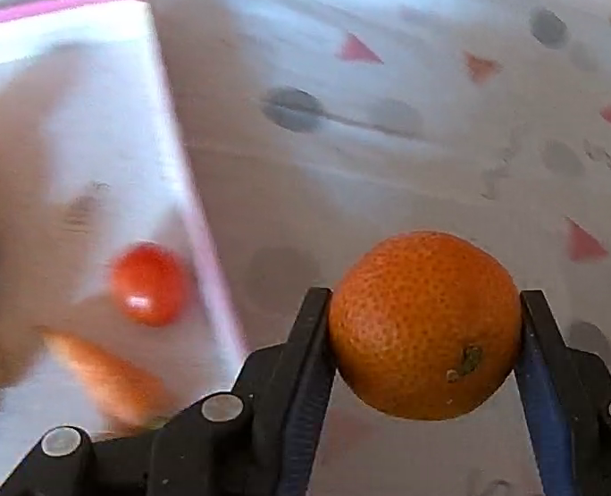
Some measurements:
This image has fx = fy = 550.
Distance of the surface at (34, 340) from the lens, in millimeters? 194 millimeters.
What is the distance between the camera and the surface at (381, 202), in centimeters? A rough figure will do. 25 centimeters.
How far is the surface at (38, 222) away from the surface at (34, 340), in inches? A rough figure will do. 2 inches.
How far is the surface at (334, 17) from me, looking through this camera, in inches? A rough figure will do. 12 inches.
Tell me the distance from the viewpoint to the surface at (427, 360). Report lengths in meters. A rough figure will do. 0.10 meters.
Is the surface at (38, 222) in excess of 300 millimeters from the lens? No.
